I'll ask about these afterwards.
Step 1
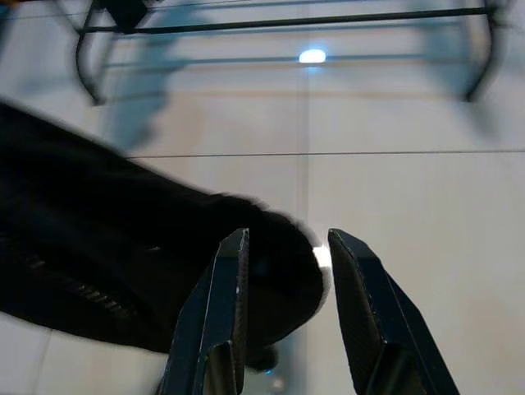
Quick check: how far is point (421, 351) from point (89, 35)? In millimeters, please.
1054 mm
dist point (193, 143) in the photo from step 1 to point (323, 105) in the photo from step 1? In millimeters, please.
350 mm
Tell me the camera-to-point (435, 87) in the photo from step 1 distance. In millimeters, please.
831 mm
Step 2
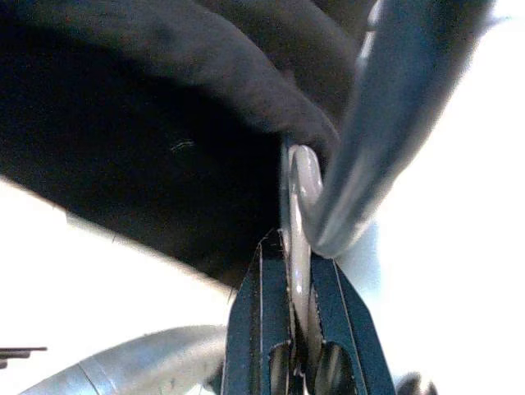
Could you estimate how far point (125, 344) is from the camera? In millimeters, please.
385 mm
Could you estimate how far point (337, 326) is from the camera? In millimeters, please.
67 mm
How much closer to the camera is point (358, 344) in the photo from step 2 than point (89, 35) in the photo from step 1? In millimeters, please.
820 mm
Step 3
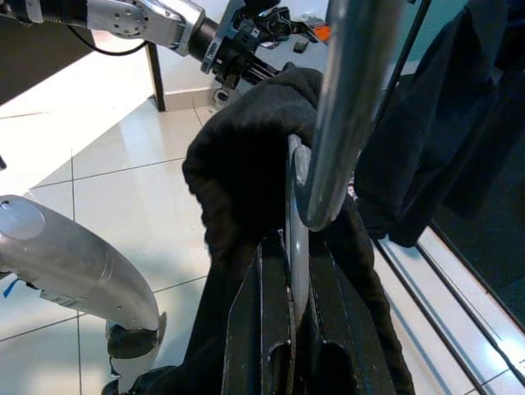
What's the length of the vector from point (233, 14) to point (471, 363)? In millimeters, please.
996 mm
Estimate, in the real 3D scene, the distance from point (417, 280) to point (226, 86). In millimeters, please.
871 mm
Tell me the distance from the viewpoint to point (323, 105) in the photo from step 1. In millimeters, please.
856 mm
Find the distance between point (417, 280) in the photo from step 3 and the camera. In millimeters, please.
985 mm
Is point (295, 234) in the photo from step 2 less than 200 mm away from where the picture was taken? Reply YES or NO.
YES
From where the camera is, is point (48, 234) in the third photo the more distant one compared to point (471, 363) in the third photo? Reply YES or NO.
NO
